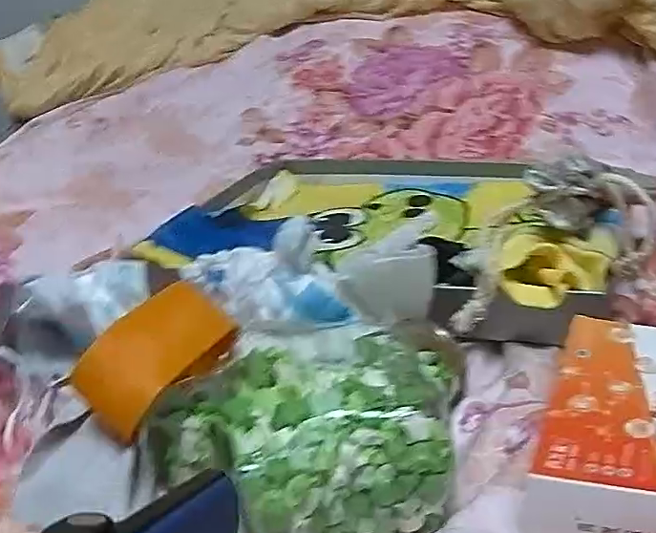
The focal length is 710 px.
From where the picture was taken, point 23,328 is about 38.1 cm away.
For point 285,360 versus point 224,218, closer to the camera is point 285,360.
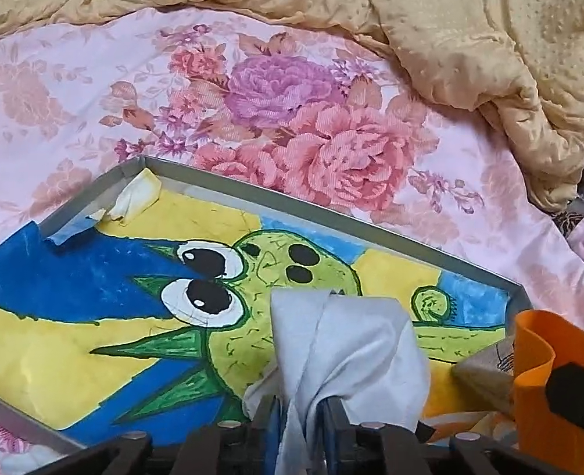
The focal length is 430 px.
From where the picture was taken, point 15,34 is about 39.5 cm away.
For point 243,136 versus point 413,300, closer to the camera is point 413,300.
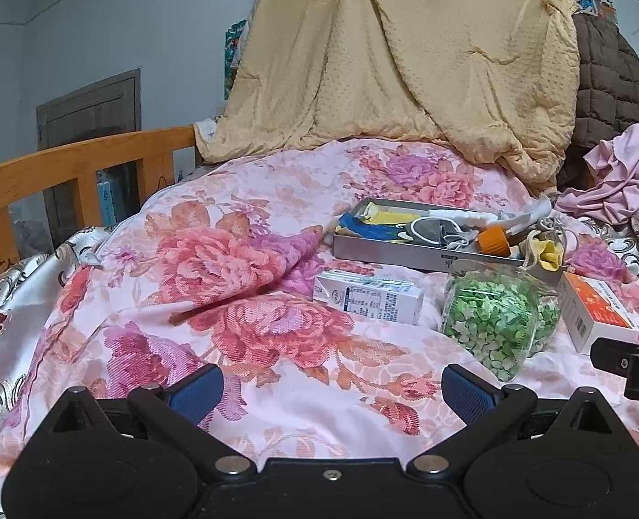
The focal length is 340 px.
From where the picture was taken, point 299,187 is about 67.0 cm away.
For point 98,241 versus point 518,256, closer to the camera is point 98,241.
